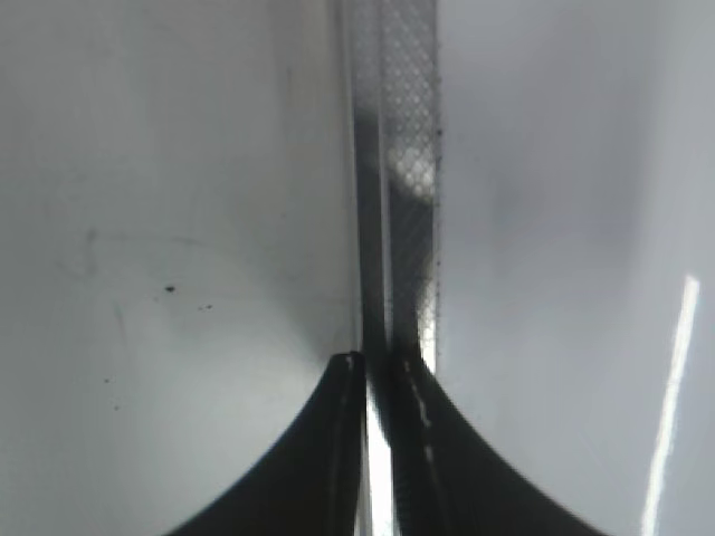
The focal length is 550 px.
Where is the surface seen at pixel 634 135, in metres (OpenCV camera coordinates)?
(0.051, -0.021, 0.101)

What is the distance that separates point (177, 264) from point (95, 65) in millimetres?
36

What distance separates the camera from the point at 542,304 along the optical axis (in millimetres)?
112

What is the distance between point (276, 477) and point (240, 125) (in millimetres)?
58

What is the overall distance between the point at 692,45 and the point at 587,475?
94mm

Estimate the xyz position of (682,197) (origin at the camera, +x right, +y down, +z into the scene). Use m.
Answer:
(0.062, -0.010, 0.106)

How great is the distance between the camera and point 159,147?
9.7cm

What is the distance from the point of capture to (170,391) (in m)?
0.111

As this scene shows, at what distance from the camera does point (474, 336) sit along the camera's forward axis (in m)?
0.114

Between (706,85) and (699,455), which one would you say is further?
(699,455)

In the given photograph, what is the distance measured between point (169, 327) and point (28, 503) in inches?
2.09

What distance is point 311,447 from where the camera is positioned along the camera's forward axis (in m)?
0.081

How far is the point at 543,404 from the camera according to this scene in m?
0.121

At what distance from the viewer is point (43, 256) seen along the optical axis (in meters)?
0.101

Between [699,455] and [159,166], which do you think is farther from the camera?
[699,455]

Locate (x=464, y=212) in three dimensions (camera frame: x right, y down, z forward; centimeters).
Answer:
(2.0, -0.7, 10.4)

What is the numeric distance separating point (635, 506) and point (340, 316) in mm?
88

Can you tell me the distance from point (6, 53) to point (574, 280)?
0.109 m

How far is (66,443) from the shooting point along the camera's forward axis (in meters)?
0.114

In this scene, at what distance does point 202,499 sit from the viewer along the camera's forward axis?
0.122m
